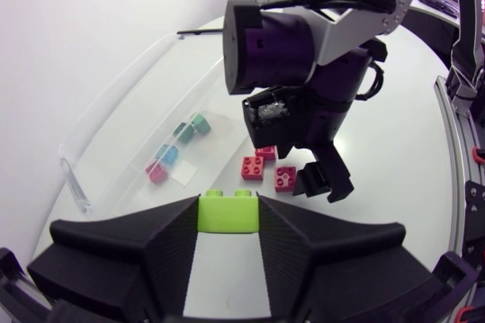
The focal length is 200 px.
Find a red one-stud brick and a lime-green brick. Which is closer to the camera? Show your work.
Red one-stud brick: at (252, 162), depth ≈ 31.0 cm
Lime-green brick: at (227, 212), depth ≈ 10.2 cm
Depths: 10.2 < 31.0
Answer: lime-green brick
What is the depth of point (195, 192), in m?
0.331
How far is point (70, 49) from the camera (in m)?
0.399
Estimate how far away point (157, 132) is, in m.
0.172
